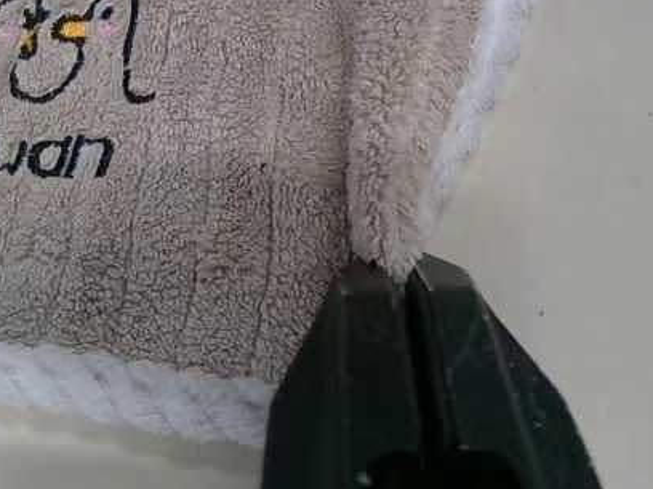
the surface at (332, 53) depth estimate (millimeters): 108
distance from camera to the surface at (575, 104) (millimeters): 104
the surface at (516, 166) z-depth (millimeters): 100
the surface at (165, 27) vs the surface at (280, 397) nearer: surface at (280, 397)
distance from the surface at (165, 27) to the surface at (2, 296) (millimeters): 56
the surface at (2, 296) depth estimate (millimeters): 103
